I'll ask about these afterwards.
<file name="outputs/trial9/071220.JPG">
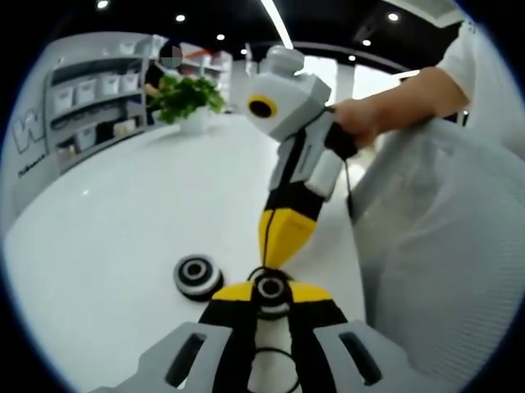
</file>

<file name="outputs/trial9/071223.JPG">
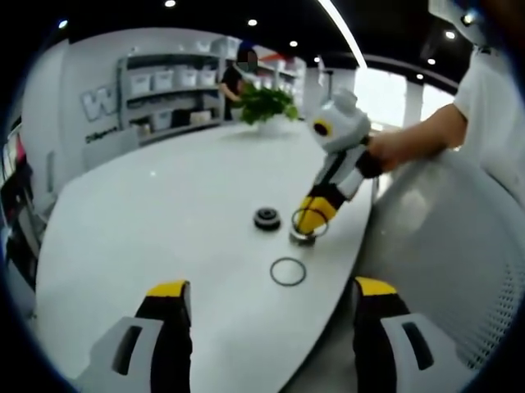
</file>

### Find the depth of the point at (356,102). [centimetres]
About 17.5 cm

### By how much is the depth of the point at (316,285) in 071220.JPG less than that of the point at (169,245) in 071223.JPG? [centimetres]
8.8 cm

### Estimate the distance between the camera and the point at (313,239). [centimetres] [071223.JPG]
About 24.2 cm

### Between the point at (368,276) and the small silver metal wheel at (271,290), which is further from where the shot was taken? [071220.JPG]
The point at (368,276)

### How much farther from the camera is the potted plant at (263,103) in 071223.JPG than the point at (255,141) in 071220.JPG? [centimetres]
21.2 cm

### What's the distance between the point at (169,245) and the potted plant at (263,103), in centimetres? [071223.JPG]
About 80.9 cm

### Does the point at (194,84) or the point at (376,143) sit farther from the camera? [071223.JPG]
The point at (194,84)

